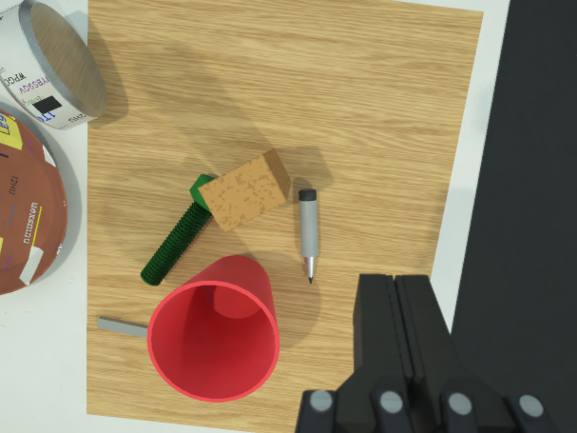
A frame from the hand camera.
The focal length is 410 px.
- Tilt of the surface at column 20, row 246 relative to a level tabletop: 0 degrees
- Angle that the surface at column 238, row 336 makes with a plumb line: 8 degrees
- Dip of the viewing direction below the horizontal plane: 79 degrees
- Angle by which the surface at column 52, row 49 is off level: 90 degrees
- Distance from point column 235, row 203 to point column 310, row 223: 12 centimetres
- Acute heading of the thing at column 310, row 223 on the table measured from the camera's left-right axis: 87 degrees
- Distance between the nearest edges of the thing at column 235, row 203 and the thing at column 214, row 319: 4 centimetres
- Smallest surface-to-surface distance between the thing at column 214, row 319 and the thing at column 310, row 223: 3 centimetres
